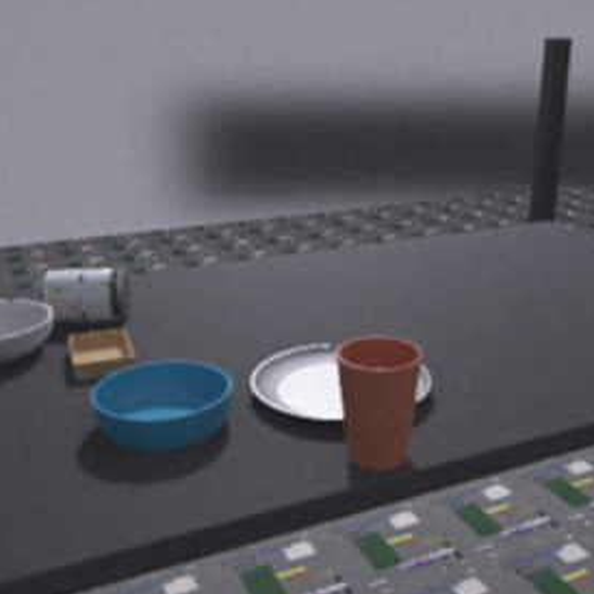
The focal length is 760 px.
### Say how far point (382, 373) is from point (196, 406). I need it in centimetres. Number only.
26.0

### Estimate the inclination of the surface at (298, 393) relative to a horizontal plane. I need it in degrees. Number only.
0

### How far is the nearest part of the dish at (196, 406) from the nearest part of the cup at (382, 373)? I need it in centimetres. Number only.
12.6

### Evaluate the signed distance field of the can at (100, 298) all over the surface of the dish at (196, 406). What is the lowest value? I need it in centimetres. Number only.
23.4

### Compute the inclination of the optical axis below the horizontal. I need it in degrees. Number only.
18

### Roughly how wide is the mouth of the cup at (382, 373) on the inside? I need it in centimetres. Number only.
7.4

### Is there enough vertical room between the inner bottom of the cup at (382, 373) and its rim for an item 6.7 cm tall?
yes

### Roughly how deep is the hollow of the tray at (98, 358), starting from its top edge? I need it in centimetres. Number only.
1.9

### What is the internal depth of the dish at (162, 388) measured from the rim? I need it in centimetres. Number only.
3.6

